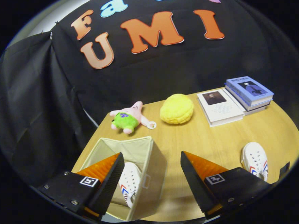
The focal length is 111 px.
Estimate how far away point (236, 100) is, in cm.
43.7
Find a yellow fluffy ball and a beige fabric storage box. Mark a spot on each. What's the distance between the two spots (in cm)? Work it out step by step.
Yellow fluffy ball: at (176, 108), depth: about 44.9 cm
Beige fabric storage box: at (153, 158), depth: about 22.9 cm
Offset across the image: about 16.2 cm
Depth offset = 44.9 - 22.9 = 22.0 cm
Distance = sqrt(offset across the image^2 + depth offset^2) = sqrt(16.2^2 + 22.0^2) = 27.3 cm
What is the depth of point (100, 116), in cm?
103.9
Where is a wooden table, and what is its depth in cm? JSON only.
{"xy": [219, 137], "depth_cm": 34.9}
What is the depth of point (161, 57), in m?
0.656
